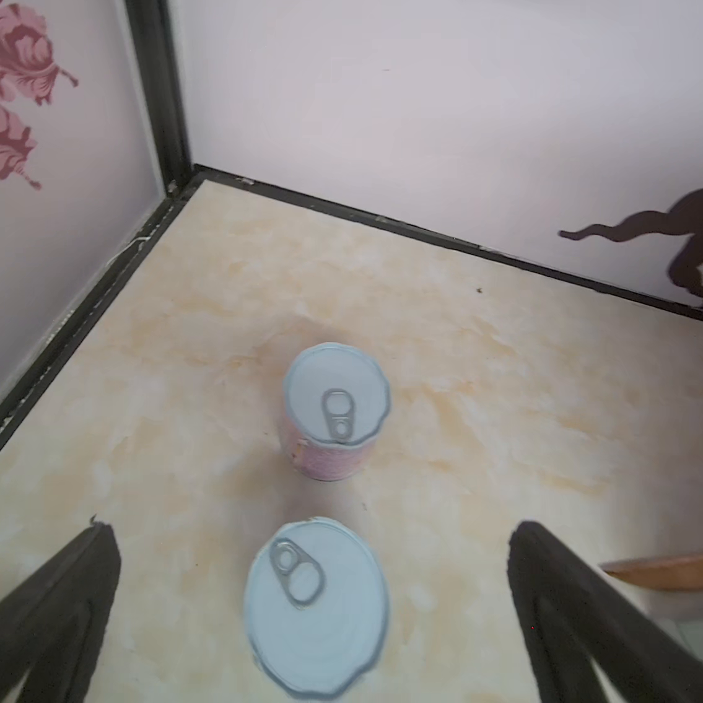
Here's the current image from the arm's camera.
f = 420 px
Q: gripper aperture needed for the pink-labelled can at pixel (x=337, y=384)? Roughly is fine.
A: Maybe 7 cm.
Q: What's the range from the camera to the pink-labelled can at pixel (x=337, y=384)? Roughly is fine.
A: The pink-labelled can at pixel (x=337, y=384) sits about 28 cm away.
